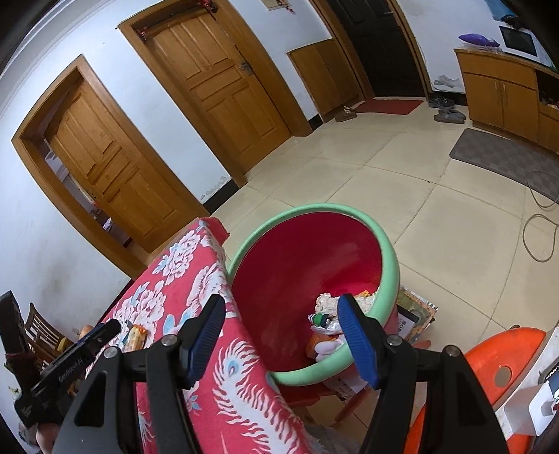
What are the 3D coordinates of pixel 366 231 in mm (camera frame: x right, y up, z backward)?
(111, -5, -263)

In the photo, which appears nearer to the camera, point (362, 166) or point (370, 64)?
point (362, 166)

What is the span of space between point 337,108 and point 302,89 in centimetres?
48.5

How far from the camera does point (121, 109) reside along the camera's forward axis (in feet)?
3.879

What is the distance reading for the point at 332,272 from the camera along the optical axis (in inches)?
16.47

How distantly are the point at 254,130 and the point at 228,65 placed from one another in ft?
2.556

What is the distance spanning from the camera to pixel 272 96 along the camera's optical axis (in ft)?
6.582

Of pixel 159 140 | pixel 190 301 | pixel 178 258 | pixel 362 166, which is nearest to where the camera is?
pixel 190 301

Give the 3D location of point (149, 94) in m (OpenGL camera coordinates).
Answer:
(-1.024, 1.070, -1.263)

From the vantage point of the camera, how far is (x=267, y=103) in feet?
6.735

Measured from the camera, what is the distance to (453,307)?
1.627 ft

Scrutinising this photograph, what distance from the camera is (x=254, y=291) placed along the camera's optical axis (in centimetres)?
35.5

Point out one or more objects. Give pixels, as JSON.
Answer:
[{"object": "orange plastic stool", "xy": [499, 368]}]

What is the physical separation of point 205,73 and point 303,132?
1.183 m

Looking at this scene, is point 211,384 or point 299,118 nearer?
point 211,384

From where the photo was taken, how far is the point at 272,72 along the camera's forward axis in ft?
5.579

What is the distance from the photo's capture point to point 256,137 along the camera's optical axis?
2125mm

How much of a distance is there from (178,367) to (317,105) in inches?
95.99
